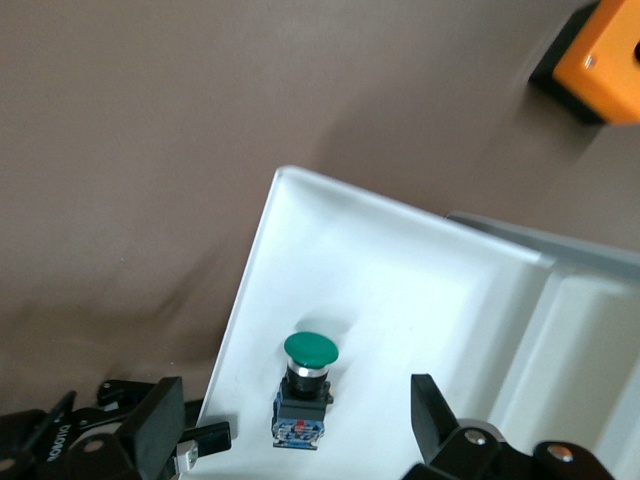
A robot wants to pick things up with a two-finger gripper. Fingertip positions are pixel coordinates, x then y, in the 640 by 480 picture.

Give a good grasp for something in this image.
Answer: [[263, 379], [341, 386]]

